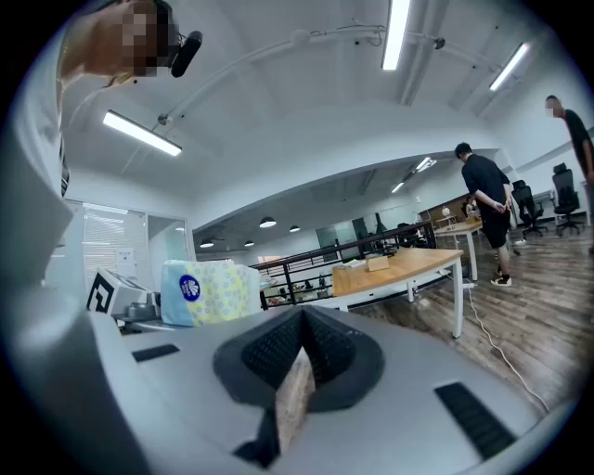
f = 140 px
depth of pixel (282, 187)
Approx. 2315 mm
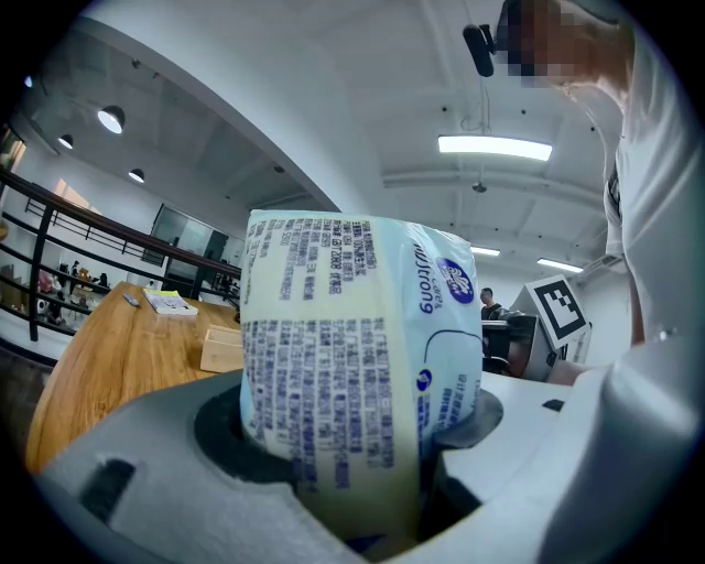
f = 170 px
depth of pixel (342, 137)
Approx. 1825 mm
